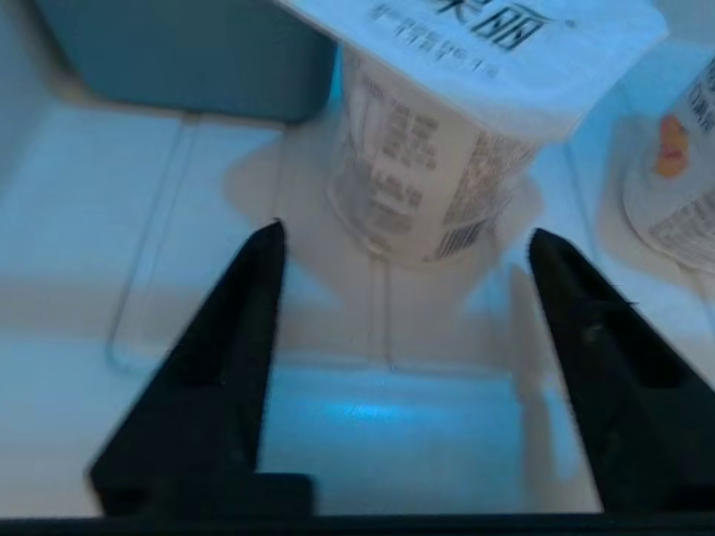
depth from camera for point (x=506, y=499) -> Around 10.2 centimeters
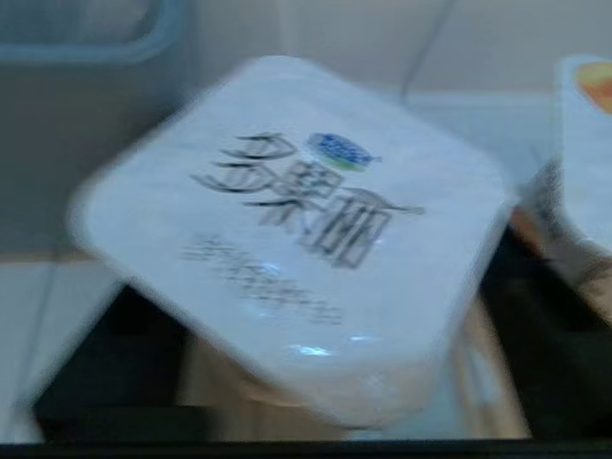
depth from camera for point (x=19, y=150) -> Around 11.0 centimeters
